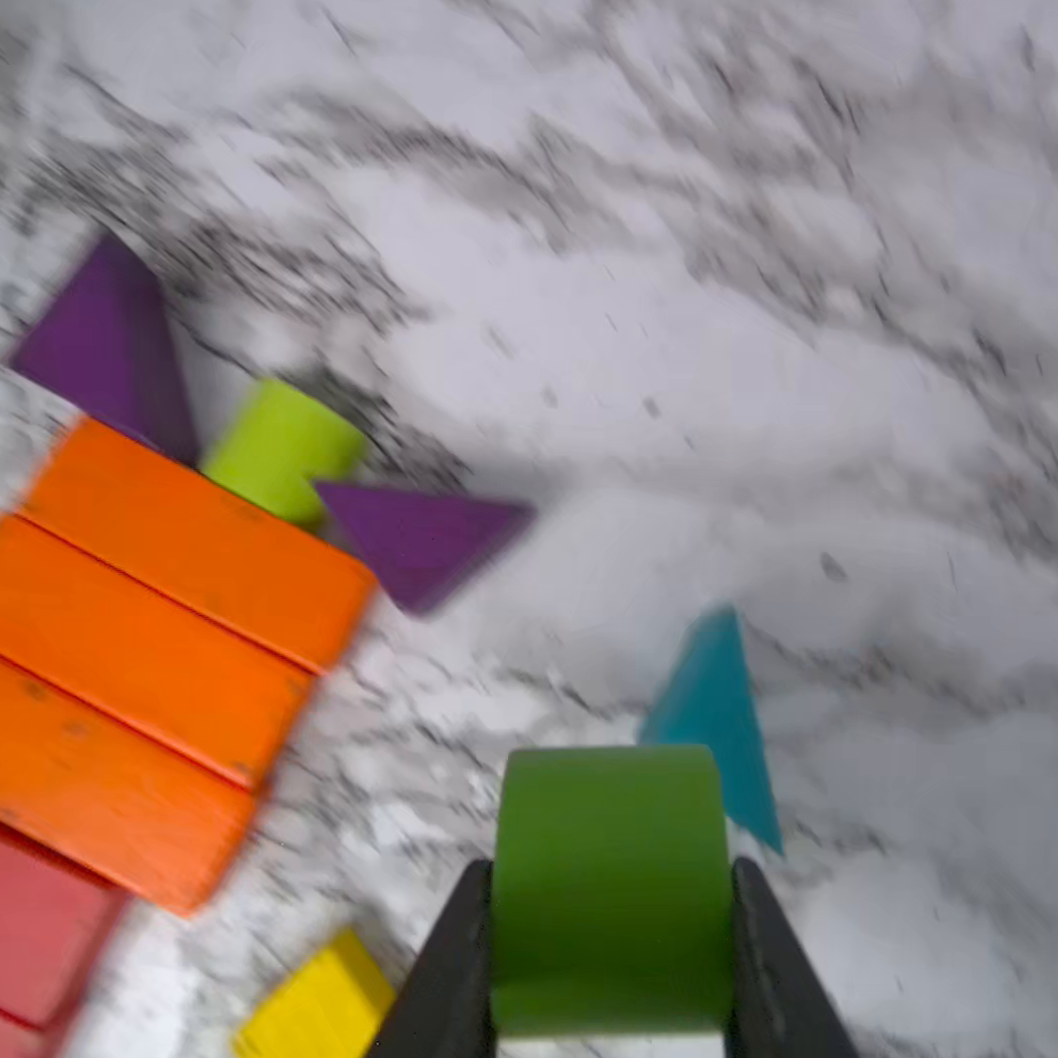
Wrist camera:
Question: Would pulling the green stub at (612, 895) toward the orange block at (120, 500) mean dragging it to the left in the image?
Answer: Yes.

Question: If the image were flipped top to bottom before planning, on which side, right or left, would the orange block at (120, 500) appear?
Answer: Left.

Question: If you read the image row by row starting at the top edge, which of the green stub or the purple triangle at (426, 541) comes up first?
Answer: The purple triangle.

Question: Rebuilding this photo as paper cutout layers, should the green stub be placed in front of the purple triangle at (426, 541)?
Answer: Yes.

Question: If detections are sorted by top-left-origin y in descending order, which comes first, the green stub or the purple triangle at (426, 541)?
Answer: The green stub.

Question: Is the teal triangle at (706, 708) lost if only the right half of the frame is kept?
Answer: No.

